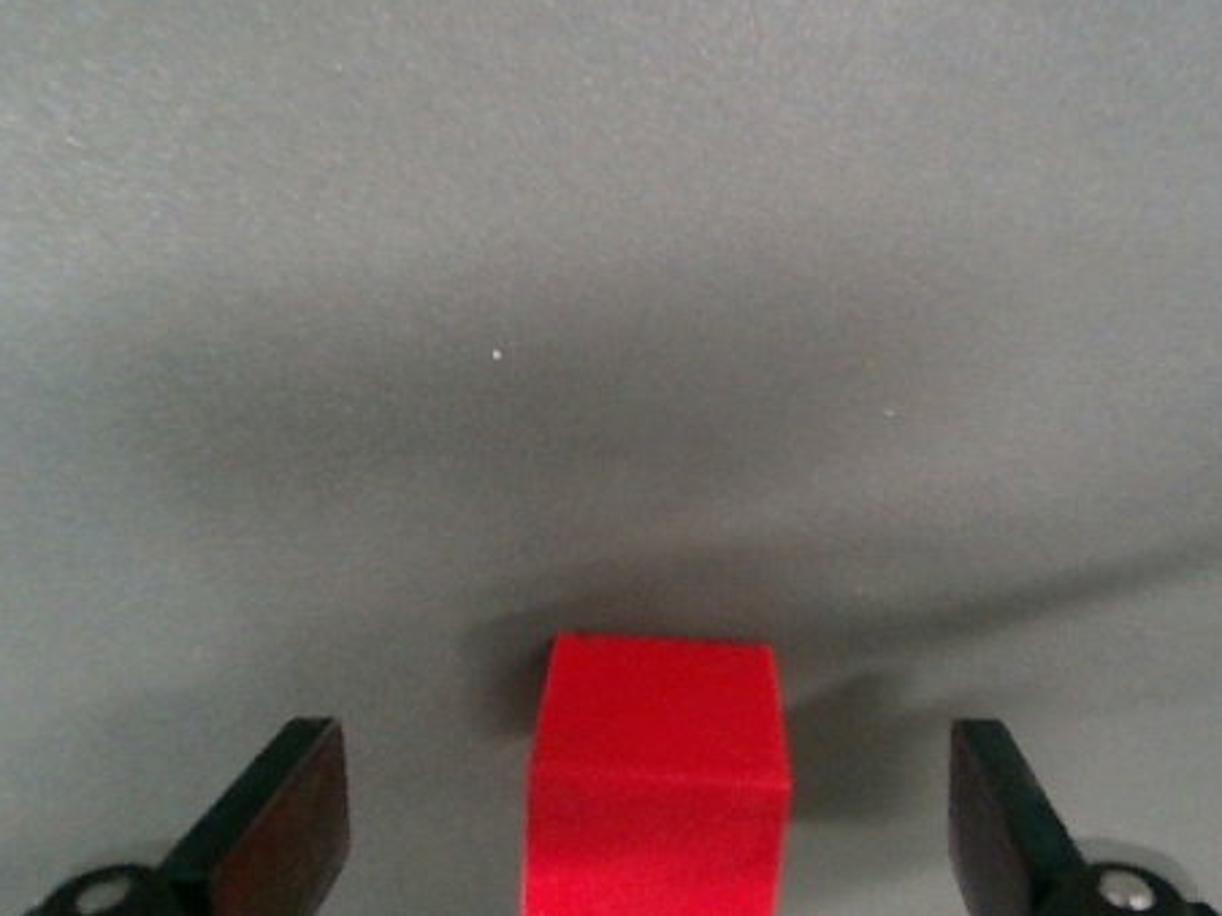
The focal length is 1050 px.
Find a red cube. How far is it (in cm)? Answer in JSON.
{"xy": [662, 765], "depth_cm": 13.7}
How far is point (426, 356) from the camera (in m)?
0.15
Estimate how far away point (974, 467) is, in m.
0.16
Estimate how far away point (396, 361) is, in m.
0.15
